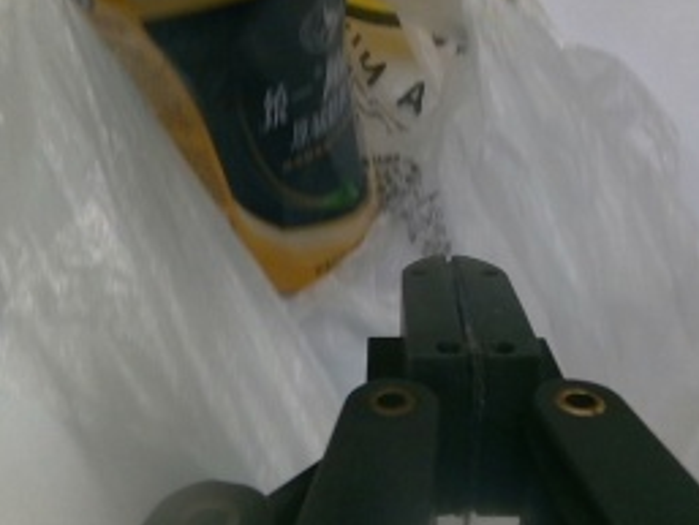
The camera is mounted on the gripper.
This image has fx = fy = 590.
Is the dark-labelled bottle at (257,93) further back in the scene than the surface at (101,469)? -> no
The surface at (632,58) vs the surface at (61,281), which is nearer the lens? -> surface at (61,281)
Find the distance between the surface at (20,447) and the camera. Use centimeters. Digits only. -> 18.0
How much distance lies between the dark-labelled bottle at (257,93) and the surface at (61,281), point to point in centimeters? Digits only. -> 11.3
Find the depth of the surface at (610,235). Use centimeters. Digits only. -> 18.3
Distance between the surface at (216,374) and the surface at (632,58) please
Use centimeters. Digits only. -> 20.7
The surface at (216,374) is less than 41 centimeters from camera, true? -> yes
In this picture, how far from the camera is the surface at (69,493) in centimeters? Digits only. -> 17.1
